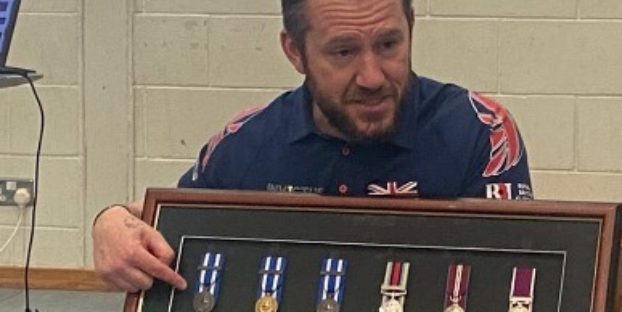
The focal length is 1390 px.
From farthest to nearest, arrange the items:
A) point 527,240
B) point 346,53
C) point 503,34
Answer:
point 503,34 → point 346,53 → point 527,240

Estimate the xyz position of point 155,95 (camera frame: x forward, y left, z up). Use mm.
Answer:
(5229, 585, 226)

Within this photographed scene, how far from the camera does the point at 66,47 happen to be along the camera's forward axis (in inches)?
208

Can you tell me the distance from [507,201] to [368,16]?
408mm

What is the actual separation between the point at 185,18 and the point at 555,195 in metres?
1.50

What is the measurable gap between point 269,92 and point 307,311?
341 cm

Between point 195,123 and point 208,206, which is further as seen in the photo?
point 195,123

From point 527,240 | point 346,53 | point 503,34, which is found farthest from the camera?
point 503,34

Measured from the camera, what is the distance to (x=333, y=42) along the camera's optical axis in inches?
81.0

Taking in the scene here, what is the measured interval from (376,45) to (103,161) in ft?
11.1

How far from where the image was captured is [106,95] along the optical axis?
207 inches

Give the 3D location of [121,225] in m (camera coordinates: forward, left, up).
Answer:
(1.86, 0.25, -0.09)

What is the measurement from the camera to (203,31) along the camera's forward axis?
16.9 feet

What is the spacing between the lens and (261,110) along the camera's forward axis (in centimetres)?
235

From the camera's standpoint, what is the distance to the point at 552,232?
1.70 m

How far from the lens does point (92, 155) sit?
530 centimetres

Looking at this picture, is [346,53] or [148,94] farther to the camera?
[148,94]

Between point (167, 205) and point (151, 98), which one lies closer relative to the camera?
point (167, 205)

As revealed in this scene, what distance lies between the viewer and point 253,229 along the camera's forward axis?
182 centimetres

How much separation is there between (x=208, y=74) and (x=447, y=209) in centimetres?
348

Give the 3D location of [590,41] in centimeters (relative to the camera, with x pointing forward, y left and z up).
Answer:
(484, -98, 40)

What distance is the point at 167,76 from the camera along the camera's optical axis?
17.1 ft

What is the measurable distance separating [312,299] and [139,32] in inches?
142
